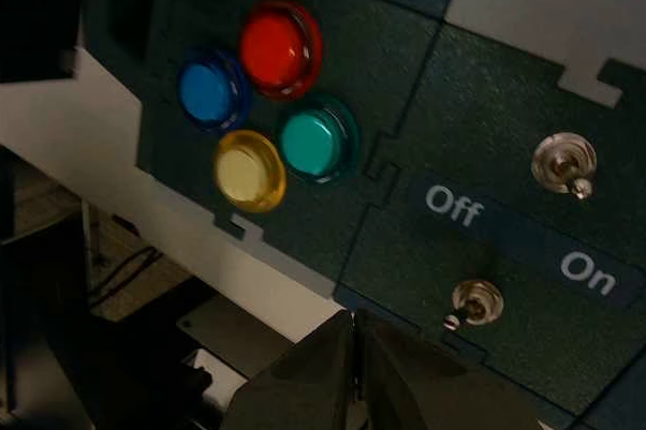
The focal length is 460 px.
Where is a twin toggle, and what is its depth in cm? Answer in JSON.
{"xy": [564, 163], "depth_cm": 13.3}
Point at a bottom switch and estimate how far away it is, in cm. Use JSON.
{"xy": [476, 304], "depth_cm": 15.7}
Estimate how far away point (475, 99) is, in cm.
13.8
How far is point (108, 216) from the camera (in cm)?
37.5
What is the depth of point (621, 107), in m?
0.123
